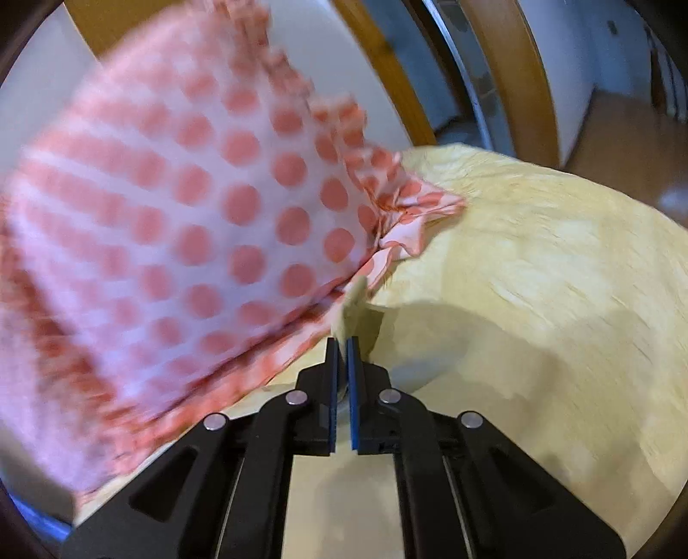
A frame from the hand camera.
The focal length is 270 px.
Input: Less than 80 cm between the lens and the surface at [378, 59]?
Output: Yes
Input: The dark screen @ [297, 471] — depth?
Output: I can't spot any dark screen.
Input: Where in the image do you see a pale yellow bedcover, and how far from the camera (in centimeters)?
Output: [538, 280], 12.4 cm
